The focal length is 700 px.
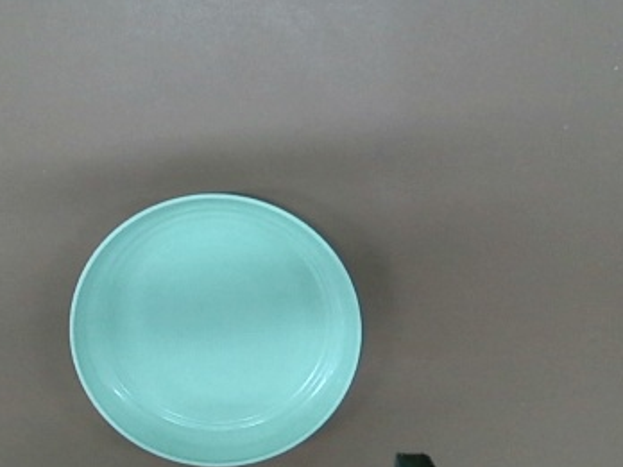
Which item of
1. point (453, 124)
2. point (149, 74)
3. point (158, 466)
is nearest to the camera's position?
point (149, 74)

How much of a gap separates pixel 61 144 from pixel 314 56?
17.8 cm

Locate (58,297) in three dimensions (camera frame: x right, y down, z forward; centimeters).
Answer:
(-17.8, 4.6, 47.4)

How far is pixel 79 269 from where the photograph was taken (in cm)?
47.1

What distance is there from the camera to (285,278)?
0.481m

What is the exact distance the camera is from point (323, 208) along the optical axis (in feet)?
1.568

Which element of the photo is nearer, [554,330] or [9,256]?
[9,256]

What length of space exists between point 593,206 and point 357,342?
0.615 ft

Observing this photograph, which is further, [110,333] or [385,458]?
[385,458]

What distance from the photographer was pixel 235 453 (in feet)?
1.618

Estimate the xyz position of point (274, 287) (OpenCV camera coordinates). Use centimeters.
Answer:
(-2.6, 3.7, 48.3)

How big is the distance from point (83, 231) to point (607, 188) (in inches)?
14.17

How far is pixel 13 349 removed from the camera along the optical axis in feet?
1.576

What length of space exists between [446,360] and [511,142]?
0.527 ft

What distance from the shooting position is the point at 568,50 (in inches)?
18.45

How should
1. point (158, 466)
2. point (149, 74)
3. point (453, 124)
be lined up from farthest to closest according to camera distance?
point (158, 466) > point (453, 124) > point (149, 74)

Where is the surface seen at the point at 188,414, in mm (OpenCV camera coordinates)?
(-88, 130, 496)

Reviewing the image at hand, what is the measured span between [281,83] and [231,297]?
15.1cm

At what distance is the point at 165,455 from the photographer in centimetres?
48.1

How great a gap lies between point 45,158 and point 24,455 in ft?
0.737

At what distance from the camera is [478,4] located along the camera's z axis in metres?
0.456

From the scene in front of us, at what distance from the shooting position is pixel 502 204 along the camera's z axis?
49.0 centimetres
